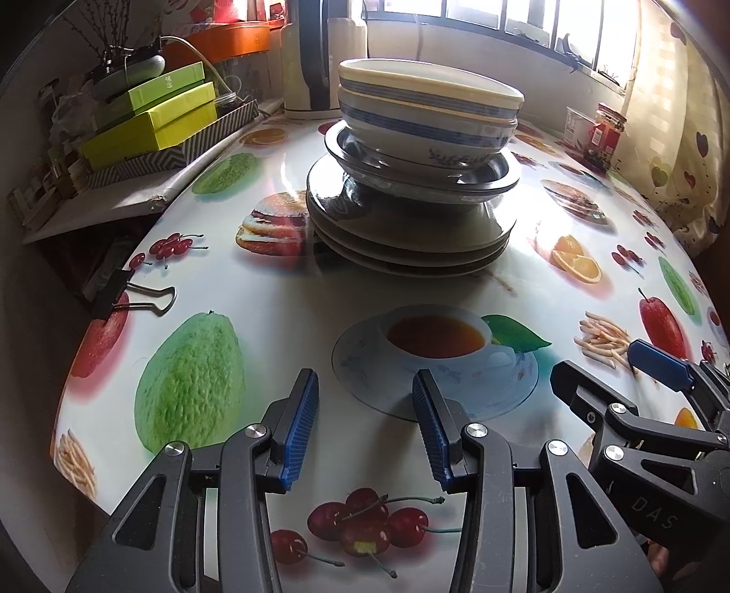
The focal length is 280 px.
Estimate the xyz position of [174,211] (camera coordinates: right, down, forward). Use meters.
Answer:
(-0.189, -0.094, 0.222)

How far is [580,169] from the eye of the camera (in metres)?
0.323

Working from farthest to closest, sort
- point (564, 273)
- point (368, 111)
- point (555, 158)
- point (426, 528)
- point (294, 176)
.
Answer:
point (555, 158), point (294, 176), point (564, 273), point (368, 111), point (426, 528)

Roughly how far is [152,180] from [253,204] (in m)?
0.233

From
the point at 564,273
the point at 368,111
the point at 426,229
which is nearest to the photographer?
the point at 368,111

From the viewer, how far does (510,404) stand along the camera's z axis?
12.0 centimetres

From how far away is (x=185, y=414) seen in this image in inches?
4.54

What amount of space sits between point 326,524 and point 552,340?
0.155 meters

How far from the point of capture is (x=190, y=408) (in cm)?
11.7

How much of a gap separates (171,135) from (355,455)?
453 mm

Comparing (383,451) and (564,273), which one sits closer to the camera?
(383,451)

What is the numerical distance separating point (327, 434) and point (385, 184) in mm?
122

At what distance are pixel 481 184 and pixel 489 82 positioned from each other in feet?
0.320

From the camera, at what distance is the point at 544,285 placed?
0.165 metres

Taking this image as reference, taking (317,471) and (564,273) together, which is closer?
(317,471)

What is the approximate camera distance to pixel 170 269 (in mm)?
175

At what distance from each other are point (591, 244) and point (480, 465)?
25.2 centimetres

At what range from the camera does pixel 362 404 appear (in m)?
0.123

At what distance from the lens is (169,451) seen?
61mm

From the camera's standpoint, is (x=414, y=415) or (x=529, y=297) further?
(x=529, y=297)

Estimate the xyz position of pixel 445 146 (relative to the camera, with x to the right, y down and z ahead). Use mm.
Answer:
(40, -76, 114)

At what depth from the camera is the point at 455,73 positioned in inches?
5.77

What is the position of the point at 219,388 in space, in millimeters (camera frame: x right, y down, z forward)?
(-73, 42, 125)
